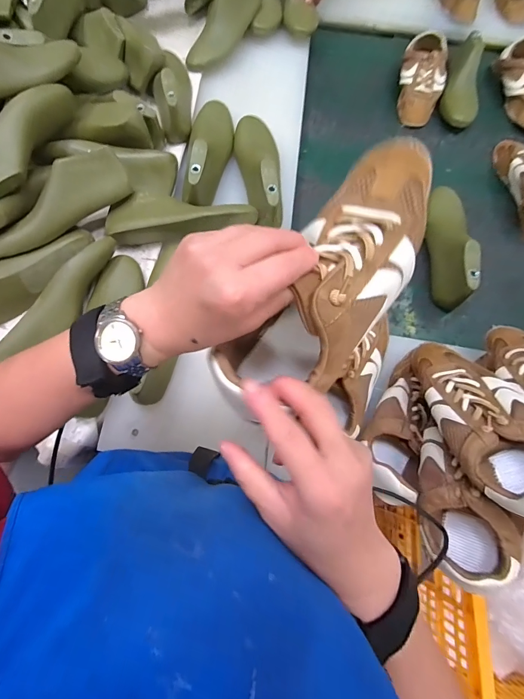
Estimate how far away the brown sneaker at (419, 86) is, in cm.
83.3
